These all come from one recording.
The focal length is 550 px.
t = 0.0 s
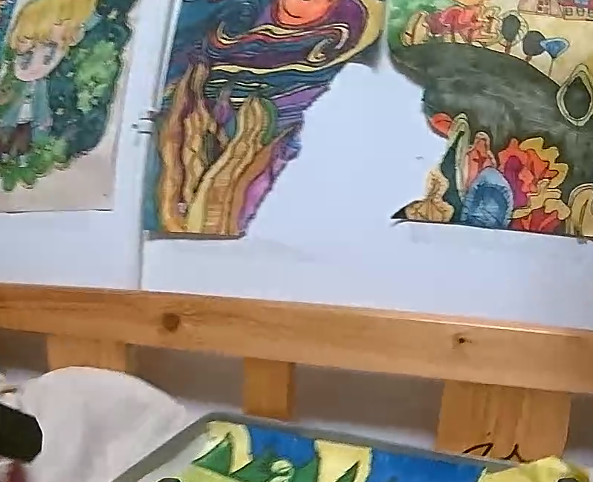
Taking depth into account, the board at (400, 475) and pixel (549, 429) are 13.8 cm apart.
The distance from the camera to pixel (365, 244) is 54.9 cm.
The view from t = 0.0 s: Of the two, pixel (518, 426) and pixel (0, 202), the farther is pixel (0, 202).
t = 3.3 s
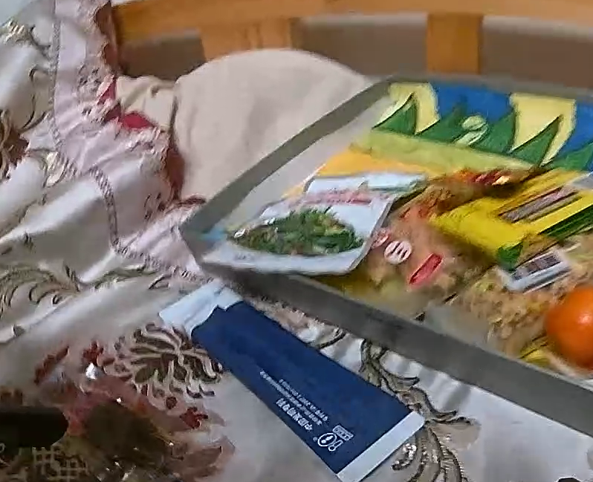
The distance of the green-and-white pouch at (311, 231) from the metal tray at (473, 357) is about 12.9 cm.
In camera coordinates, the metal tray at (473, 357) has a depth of 21.0 cm.
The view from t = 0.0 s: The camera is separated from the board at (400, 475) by 40.6 cm.
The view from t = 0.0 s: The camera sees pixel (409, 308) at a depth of 52.9 cm.
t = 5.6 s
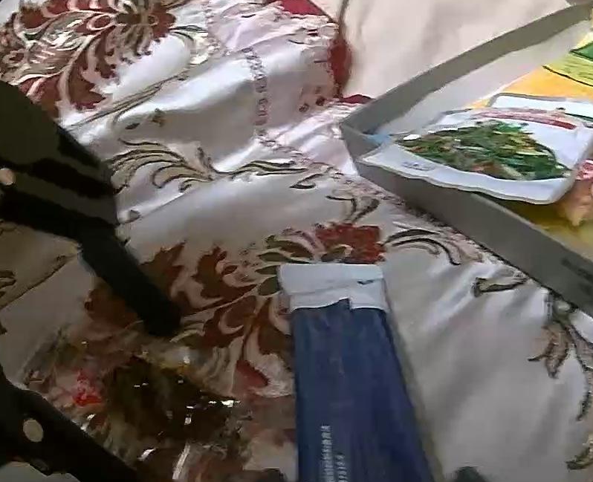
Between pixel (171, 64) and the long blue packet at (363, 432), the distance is 38.9 cm.
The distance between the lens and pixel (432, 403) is 17.0 cm.
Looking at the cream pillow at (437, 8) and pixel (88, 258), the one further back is the cream pillow at (437, 8).
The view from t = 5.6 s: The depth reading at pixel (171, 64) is 44.9 cm.
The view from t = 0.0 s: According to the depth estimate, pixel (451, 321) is 45.6 cm from the camera.
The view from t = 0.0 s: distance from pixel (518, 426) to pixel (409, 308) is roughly 15.7 cm
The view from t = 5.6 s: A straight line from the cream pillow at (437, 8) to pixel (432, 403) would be 35.2 cm long.
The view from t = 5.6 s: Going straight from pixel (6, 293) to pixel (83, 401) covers 11.4 cm.
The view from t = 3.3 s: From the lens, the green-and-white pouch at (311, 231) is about 31.0 cm away.
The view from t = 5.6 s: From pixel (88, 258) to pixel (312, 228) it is 10.7 cm.
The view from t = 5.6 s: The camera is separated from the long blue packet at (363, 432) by 14.2 cm.
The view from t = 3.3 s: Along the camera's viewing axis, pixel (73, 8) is 57.0 cm out.
